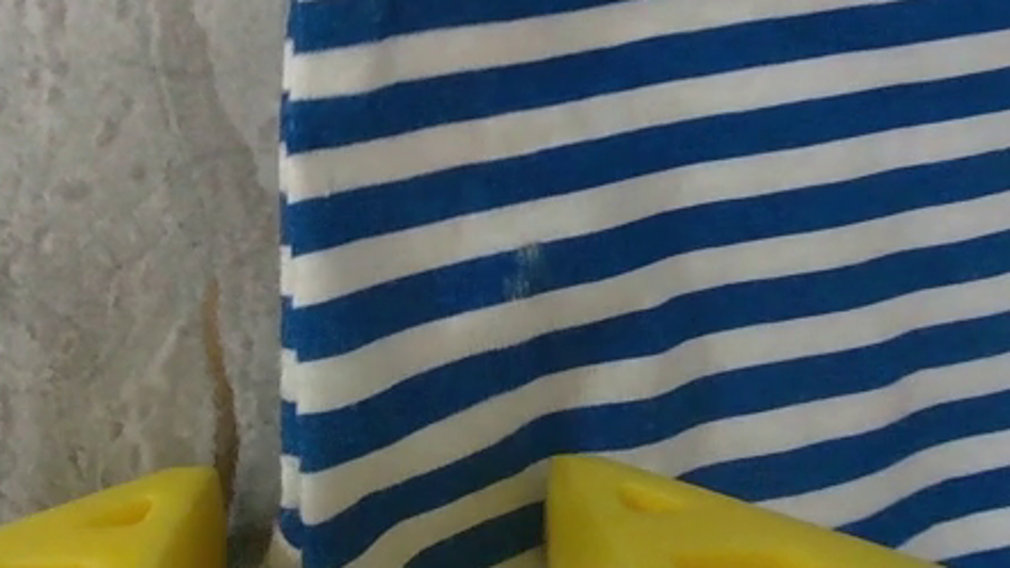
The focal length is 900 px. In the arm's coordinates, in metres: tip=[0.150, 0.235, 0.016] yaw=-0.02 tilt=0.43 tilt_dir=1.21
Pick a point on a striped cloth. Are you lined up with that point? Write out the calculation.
Striped cloth: pixel (697, 108)
Spot straight below the gripper: (386, 504)
Error right in the image ≈ 0.035 m
Error up in the image ≈ 0.041 m
Image right, in the arm's axes = (cos(yaw), sin(yaw)) = (cos(-0.02), sin(-0.02)) = (1.000, -0.020)
Image up, in the arm's axes = (-sin(yaw), cos(yaw)) = (0.020, 1.000)
Move = error right × image right + error up × image up = 0.035 × (1.000, -0.020) + 0.041 × (0.020, 1.000) = (0.036, 0.040) m
Goal = tip + move = (0.150, 0.235) + (0.036, 0.040) = (0.186, 0.275) m
Length of the move = √(0.036² + 0.040²) = 0.054 m
Lined up (within 0.02 m)? 0.054 ≥ 0.02, so no
